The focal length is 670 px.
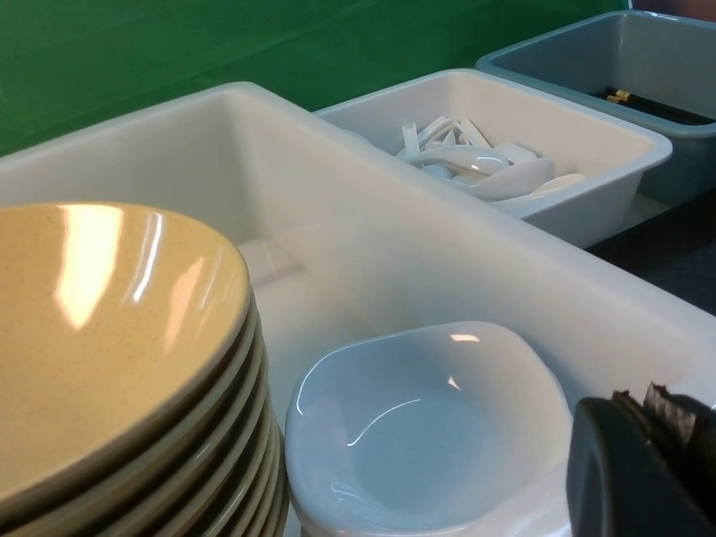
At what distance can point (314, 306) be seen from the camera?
553 mm

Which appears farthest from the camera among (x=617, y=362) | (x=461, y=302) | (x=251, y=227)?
(x=251, y=227)

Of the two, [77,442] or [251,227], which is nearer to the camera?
[77,442]

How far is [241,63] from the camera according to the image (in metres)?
0.64

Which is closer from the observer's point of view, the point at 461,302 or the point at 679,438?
the point at 679,438

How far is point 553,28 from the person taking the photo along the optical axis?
78.9 cm

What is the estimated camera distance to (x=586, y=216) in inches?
19.87

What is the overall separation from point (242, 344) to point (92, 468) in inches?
3.04

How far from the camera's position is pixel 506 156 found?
62.5 cm

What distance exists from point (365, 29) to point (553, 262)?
1.446ft

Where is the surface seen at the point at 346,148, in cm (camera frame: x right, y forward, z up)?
(-0.8, 46.1, 8.2)

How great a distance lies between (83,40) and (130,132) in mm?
85

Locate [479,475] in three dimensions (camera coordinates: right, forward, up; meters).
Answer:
(0.054, 0.298, -0.092)

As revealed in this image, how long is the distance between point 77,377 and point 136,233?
0.07 metres

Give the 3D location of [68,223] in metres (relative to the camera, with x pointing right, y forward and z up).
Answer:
(-0.144, 0.342, 0.022)

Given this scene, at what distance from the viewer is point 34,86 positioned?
56.9cm

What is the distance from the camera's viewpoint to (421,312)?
0.44 m

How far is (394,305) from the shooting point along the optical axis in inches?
18.56

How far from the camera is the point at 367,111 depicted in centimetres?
68.5

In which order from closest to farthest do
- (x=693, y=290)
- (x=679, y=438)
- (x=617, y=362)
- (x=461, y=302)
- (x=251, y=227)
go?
(x=679, y=438) → (x=617, y=362) → (x=461, y=302) → (x=693, y=290) → (x=251, y=227)

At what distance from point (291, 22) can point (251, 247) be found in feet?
0.71

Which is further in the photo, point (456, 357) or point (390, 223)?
point (390, 223)

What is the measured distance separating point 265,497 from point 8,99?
1.443 ft
